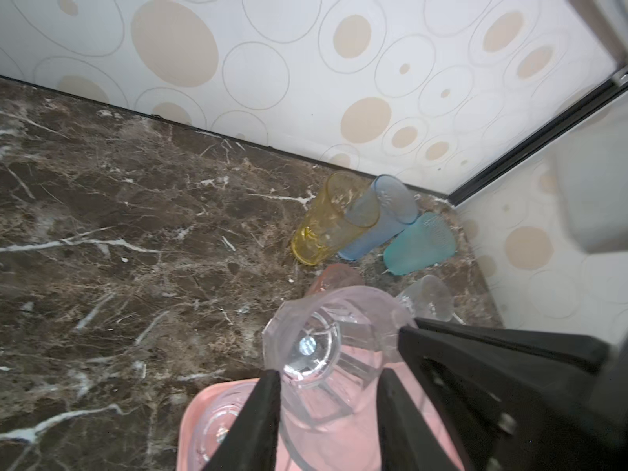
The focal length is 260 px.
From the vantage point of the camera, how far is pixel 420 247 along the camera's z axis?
436mm

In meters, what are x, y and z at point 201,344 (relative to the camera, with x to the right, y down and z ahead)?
(-0.129, 0.119, 0.314)

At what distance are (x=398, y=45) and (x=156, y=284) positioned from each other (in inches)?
18.63

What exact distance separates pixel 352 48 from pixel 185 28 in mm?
236

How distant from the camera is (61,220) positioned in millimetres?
308

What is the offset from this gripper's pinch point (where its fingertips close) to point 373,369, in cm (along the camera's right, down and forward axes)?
(3.2, 2.5, 6.4)

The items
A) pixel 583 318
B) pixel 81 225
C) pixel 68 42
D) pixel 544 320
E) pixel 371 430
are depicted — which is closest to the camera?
pixel 371 430

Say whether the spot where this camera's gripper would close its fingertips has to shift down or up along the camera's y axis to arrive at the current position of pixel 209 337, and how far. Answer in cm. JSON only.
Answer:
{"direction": "down", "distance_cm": 6.3}

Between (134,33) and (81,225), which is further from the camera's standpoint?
(134,33)

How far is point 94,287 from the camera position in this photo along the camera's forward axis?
0.29 meters

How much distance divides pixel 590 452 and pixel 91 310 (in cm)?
37.3

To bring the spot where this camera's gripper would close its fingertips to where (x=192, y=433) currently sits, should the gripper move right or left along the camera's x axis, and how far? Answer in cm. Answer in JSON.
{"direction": "left", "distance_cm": 12.4}

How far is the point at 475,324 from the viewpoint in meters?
0.56

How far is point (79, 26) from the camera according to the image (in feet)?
1.12

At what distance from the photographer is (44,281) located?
27.8 cm

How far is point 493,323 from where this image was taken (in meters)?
0.59

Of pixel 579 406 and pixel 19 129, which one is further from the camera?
pixel 19 129

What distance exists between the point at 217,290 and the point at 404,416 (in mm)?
317

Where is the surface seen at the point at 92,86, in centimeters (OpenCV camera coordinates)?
(-32.0, -20.1, 39.8)

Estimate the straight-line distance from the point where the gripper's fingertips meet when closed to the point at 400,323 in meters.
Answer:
0.07

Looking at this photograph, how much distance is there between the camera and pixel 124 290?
304mm

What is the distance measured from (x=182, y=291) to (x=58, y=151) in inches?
8.65

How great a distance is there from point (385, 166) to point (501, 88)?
0.877ft

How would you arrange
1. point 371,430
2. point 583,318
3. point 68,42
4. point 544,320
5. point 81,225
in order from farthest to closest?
point 544,320 > point 583,318 > point 68,42 > point 81,225 > point 371,430

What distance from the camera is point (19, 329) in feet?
0.84

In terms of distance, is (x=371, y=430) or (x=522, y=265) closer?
(x=371, y=430)

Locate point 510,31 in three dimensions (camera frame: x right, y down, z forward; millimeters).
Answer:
(322, -312, 416)
